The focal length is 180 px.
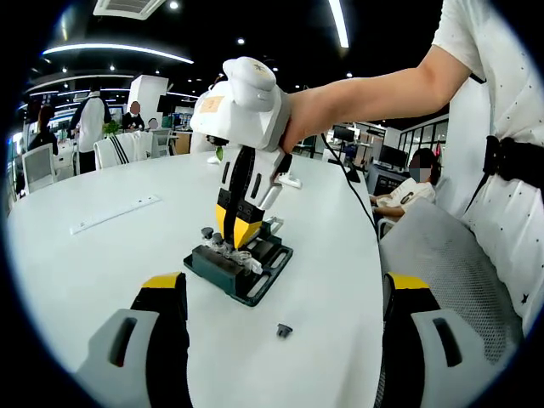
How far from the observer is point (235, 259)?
0.226 meters

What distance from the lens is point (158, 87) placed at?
384.7 cm

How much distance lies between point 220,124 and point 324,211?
47.8cm

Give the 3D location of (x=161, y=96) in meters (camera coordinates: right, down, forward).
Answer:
(-2.507, -2.161, 2.664)

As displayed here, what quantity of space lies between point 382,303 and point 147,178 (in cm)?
81.7

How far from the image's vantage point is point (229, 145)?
20.5 cm

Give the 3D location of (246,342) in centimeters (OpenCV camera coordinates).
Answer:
(-3.9, 16.0, 15.1)

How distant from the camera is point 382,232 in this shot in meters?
1.037

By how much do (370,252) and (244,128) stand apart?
376 millimetres

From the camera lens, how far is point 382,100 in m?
0.155

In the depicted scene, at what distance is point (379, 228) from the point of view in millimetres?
1003

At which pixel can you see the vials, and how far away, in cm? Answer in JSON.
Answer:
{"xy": [218, 245], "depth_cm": 23.3}

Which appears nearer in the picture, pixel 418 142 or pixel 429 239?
pixel 429 239

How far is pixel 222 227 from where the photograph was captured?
222 millimetres

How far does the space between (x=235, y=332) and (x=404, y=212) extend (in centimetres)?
116.1

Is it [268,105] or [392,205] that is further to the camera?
[392,205]

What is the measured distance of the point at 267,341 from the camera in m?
0.158
